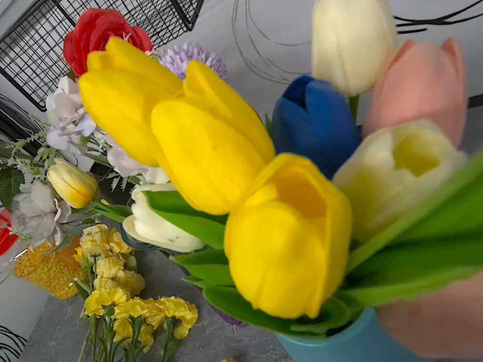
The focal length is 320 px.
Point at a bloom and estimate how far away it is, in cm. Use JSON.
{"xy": [290, 220], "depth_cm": 7.1}
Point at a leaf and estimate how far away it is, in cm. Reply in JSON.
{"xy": [204, 226], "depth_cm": 13.3}
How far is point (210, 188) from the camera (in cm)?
9.6
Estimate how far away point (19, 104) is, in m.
0.77
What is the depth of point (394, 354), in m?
0.19
